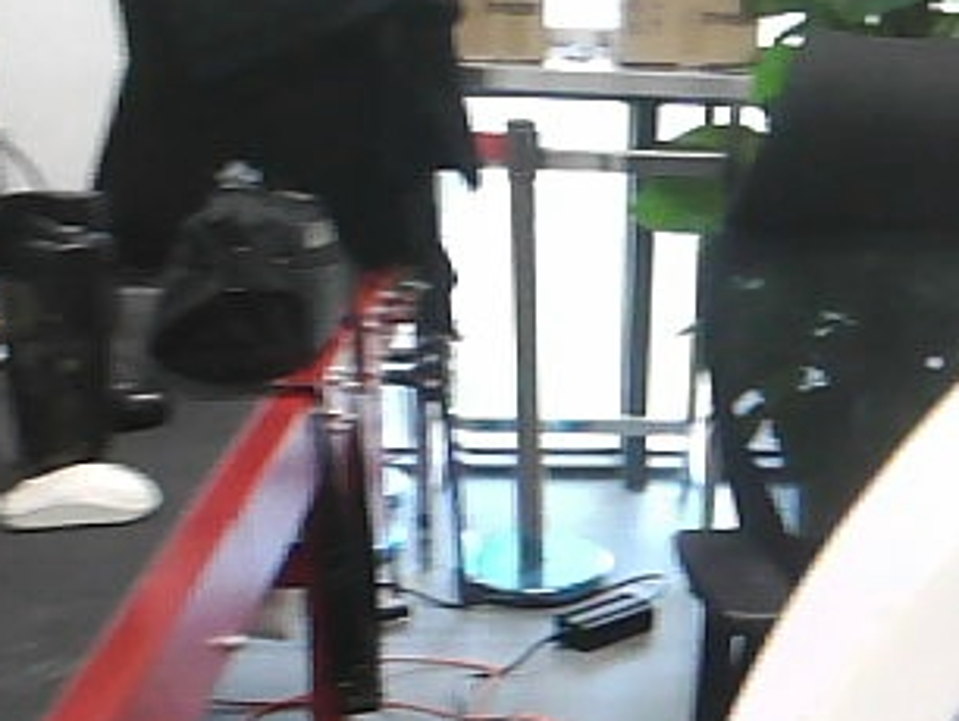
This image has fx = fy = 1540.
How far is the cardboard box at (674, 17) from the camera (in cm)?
251.2
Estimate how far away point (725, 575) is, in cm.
132.5
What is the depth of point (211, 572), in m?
1.039
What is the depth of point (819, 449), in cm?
156.3
